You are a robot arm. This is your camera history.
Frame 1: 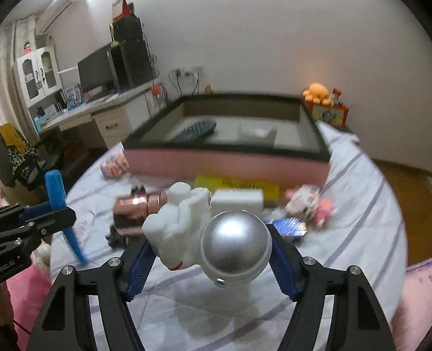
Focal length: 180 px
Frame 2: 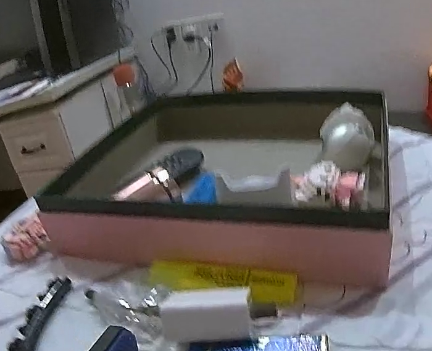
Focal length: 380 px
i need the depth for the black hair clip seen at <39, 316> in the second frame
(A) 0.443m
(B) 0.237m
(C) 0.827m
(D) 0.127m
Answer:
B
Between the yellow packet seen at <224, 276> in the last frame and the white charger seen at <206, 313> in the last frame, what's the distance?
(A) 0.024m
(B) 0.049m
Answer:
B
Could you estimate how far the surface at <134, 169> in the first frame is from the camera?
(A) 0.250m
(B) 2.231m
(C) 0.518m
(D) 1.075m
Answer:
A
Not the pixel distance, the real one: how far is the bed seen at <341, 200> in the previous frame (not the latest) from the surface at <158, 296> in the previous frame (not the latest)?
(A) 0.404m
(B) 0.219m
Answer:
B
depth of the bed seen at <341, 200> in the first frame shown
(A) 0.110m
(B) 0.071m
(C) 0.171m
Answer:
C
